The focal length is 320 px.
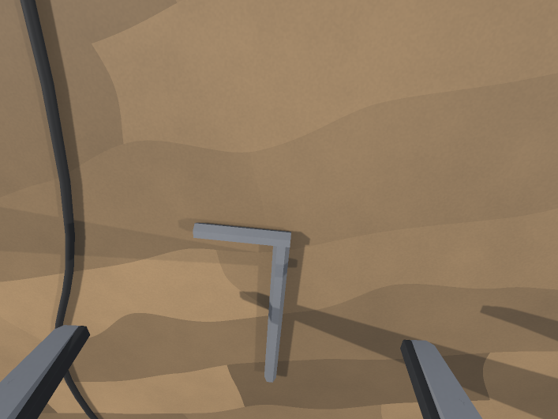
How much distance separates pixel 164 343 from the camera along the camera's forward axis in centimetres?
14.9

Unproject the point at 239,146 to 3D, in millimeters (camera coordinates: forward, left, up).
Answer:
(93, 12, 18)

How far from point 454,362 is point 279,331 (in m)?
0.079

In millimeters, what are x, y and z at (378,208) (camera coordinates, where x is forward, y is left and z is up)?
(101, -31, 0)

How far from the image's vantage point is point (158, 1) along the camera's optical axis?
0.075m

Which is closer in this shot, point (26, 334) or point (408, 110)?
point (408, 110)

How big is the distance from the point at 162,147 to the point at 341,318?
0.093m

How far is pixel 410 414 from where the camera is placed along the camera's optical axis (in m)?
0.166

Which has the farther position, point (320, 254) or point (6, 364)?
point (6, 364)

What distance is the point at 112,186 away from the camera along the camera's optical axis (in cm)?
10.4

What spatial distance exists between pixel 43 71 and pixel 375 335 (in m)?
0.144

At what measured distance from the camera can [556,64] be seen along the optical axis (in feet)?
0.248

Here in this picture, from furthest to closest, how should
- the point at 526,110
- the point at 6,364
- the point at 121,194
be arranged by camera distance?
the point at 6,364, the point at 121,194, the point at 526,110

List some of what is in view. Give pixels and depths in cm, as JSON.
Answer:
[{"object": "hex key", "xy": [276, 276], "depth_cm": 11.3}]

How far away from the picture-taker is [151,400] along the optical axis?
0.590ft

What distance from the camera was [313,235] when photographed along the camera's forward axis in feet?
0.356

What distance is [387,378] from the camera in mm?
150
